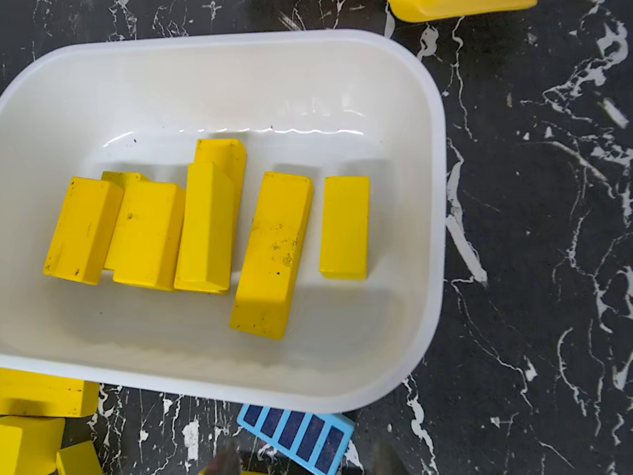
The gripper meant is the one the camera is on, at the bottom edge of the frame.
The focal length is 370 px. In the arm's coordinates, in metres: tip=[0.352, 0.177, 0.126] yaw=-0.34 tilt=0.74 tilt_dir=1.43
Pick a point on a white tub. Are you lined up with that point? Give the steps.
White tub: at (196, 41)
Where the gripper would land if lowered straight down: (343, 410)
Offset right in the picture ~ -0.067 m
Offset up in the picture ~ 0.172 m
Picture right, in the arm's axes = (cos(yaw), sin(yaw)) = (cos(-0.34), sin(-0.34)) = (0.943, -0.333)
Picture up, in the arm's axes = (-sin(yaw), cos(yaw)) = (0.333, 0.943)
Move = offset right * picture right + offset up * picture up = -0.067 * (0.943, -0.333) + 0.172 * (0.333, 0.943) = (-0.006, 0.185) m
Target = tip + move = (0.352, 0.177) + (-0.006, 0.185) = (0.346, 0.362) m
Distance to move = sqrt((-0.006)**2 + 0.185**2) = 0.185 m
Lined up (within 0.02 m)? 0.185 >= 0.02, so no
